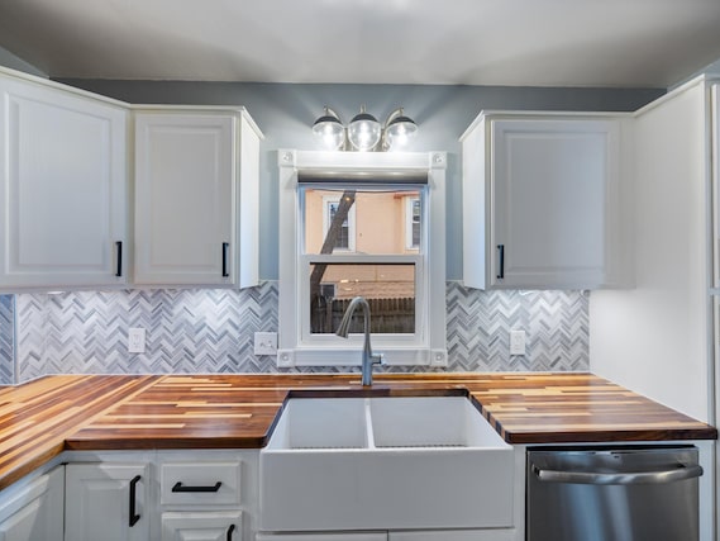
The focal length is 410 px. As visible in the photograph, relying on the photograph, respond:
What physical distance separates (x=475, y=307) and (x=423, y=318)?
0.27m

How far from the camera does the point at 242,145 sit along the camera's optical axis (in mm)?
1778

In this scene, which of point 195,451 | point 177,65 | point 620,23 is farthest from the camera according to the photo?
point 177,65

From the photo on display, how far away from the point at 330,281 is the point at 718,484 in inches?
66.3

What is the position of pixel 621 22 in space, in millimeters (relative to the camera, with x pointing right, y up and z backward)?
(1023, 968, -1602)

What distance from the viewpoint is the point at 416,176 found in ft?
6.80

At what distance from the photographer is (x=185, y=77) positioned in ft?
6.78

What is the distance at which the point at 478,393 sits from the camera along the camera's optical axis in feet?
5.82

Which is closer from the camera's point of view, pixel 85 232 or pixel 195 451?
pixel 195 451

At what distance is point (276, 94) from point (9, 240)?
4.26ft

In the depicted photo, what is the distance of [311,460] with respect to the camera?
1.31m

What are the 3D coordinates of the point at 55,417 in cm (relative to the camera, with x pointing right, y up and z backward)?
(-109, -52, -148)

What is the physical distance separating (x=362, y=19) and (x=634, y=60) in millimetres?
1279

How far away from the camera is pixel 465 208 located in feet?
6.76

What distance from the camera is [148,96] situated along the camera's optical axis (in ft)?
6.85

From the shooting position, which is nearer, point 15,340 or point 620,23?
point 620,23

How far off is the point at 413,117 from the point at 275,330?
4.25 ft

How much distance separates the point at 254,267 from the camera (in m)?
2.02

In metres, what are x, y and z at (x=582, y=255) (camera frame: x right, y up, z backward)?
(0.94, 0.06, -1.74)

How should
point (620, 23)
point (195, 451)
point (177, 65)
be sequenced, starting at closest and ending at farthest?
point (195, 451), point (620, 23), point (177, 65)

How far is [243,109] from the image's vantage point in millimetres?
1773

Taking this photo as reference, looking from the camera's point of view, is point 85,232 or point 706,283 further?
point 85,232

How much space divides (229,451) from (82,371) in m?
1.18
